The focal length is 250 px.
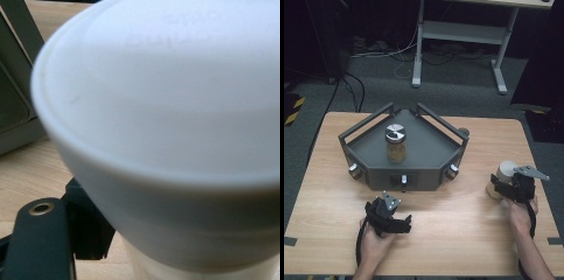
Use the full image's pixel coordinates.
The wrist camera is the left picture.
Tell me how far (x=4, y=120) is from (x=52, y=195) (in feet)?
0.205

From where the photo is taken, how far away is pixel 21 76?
175 mm

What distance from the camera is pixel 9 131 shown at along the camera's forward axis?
0.672ft

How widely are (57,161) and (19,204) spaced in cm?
4.1

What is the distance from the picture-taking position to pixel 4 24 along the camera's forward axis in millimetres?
153

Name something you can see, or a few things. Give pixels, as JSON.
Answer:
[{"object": "bottle", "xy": [222, 117]}]

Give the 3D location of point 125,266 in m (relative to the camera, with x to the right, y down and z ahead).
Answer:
(-0.008, 0.075, 0.152)

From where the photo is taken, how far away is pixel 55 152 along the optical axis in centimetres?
22.5

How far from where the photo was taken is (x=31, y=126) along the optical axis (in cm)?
21.0

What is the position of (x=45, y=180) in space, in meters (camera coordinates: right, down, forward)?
(-0.072, 0.031, 0.207)

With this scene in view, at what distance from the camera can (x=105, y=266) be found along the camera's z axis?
0.155m

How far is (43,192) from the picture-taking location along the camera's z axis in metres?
0.200

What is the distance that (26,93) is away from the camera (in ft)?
0.606
